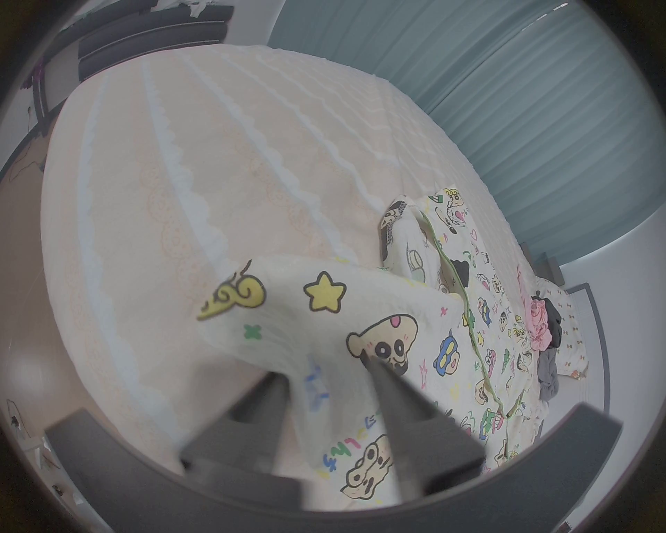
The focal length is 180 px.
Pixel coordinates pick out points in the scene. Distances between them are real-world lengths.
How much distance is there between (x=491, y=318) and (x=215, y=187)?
1.320ft

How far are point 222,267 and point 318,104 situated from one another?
11.27 inches

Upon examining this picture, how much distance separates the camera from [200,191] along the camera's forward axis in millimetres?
100

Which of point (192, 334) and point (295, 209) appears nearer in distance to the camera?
point (192, 334)

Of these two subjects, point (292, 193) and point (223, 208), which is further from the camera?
point (292, 193)

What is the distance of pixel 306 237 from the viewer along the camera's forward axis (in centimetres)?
12.7

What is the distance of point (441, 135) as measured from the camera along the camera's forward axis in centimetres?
68.5

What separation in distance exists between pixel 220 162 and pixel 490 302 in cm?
41.7

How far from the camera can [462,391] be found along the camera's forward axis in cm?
14.0

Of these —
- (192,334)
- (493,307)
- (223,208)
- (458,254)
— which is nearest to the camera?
(192,334)

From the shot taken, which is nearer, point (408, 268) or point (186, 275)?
point (186, 275)

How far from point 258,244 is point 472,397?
26.8 cm

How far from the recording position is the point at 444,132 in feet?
2.648

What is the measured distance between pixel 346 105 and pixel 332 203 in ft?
0.890

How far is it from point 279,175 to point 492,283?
41.2cm

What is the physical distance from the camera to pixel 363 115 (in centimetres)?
27.3

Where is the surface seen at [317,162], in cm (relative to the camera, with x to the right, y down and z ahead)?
(-1.5, -10.4, 16.4)

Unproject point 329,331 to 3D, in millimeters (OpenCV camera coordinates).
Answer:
(-2, 36, 99)

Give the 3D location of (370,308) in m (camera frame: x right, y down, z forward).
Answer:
(0.022, 0.024, 0.102)

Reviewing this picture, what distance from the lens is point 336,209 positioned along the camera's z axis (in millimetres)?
152

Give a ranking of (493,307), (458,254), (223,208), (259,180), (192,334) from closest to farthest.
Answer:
(192,334) < (223,208) < (259,180) < (458,254) < (493,307)

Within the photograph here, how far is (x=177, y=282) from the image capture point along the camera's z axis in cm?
7.9

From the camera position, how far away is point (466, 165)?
703mm
